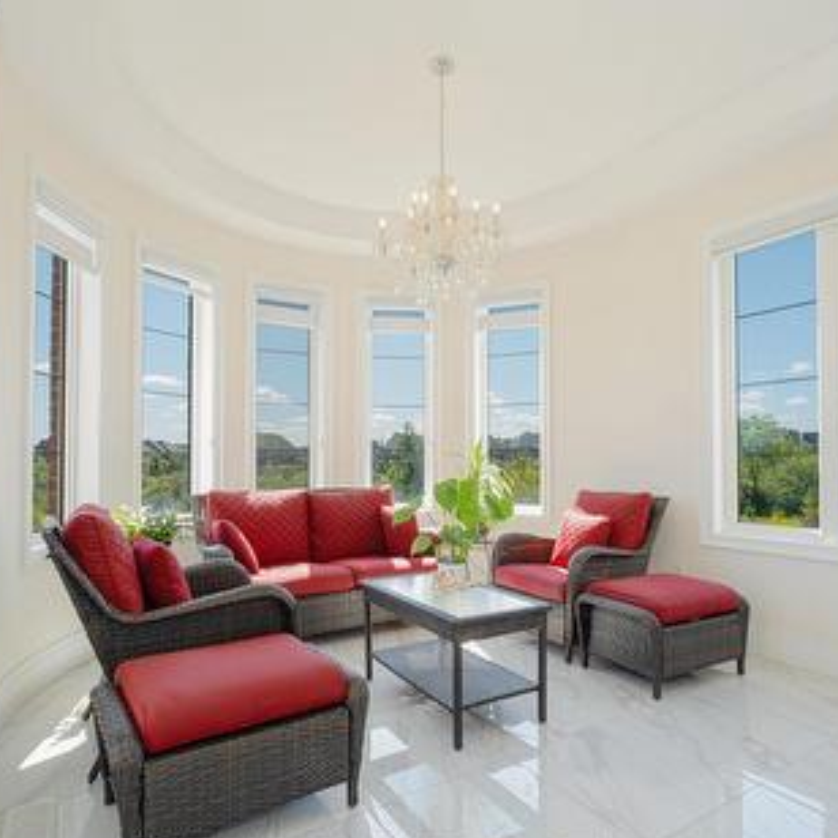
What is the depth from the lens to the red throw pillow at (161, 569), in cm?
232.6
